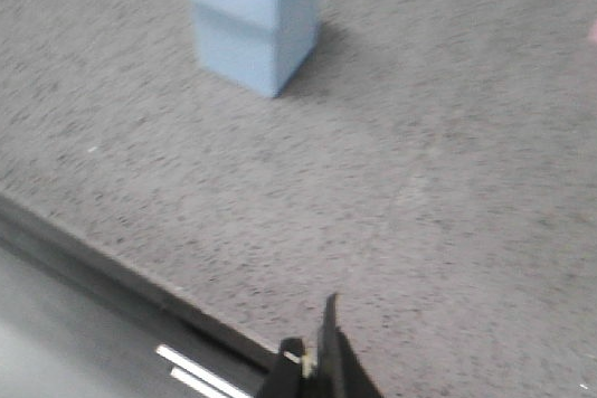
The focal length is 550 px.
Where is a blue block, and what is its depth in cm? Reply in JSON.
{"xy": [255, 17], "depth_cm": 31.3}
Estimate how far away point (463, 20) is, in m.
0.417
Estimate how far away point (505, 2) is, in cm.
43.0
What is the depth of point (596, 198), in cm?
34.3
